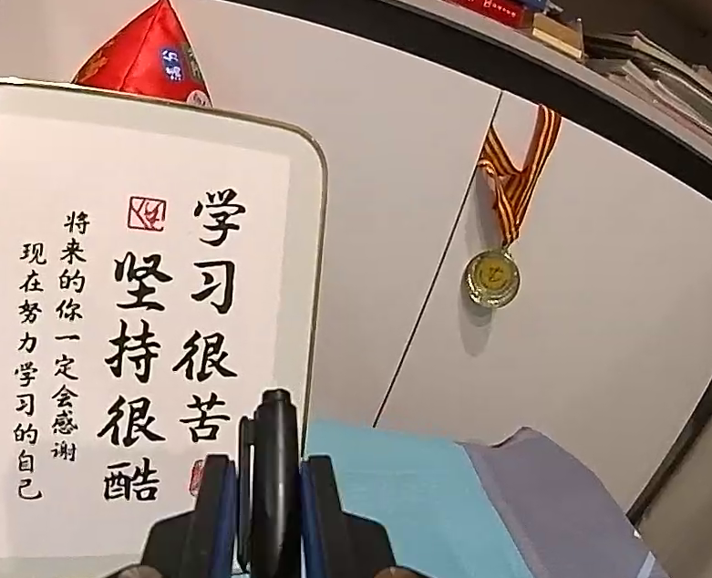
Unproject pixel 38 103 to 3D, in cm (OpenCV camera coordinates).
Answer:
(-13.9, -8.7, 21.3)

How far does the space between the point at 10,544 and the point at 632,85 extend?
2.807ft

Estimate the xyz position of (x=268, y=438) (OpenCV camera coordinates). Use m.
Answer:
(-0.019, 0.033, 0.120)

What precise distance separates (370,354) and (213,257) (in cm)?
39.6

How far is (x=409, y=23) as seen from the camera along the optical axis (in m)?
0.53

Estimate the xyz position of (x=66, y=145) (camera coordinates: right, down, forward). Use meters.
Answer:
(-0.128, -0.067, 0.222)

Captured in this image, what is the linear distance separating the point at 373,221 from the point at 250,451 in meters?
0.47

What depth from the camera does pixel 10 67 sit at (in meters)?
0.44

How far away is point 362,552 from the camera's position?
8.6 centimetres

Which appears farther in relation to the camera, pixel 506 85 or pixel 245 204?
pixel 506 85

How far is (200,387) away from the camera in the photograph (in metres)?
0.26

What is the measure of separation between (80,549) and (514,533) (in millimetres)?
310

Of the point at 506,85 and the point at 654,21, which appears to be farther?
the point at 654,21

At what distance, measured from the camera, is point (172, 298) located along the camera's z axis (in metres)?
0.25

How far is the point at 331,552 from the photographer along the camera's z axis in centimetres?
8.4

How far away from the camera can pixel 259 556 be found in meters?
0.10

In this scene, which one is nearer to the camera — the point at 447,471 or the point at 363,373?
the point at 447,471

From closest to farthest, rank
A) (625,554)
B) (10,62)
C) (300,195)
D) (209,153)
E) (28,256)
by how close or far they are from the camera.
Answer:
1. (28,256)
2. (209,153)
3. (300,195)
4. (625,554)
5. (10,62)

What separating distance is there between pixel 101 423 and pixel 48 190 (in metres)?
0.11

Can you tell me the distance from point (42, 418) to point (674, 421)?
35.19 inches

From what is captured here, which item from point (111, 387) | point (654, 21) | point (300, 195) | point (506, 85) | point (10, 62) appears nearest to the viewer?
point (111, 387)

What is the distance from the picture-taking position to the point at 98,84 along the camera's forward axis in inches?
15.19

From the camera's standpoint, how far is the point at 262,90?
0.50 m
